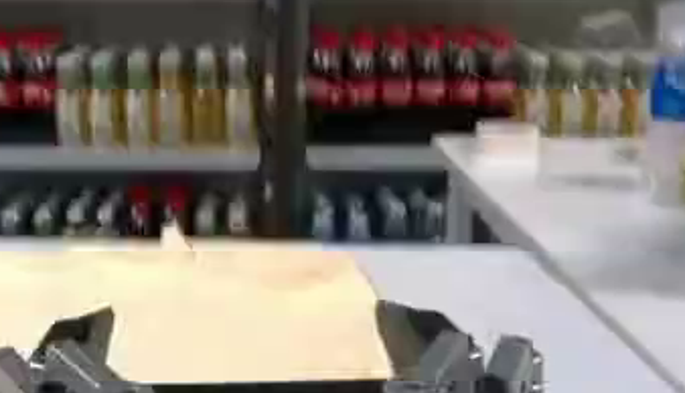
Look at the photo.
- From the camera's viewpoint, is the spot at pixel x=683, y=203 closer in than the spot at pixel x=414, y=21?
[A] Yes
[B] No
- A
- What distance separates the spot at pixel x=232, y=13 from the camera?
[A] 0.49 metres
[B] 1.34 metres
[C] 0.81 metres
- B
- Camera distance of the spot at pixel x=521, y=45?
[A] 0.39 metres
[B] 1.36 metres
[C] 0.21 metres
[D] 0.73 metres
- B
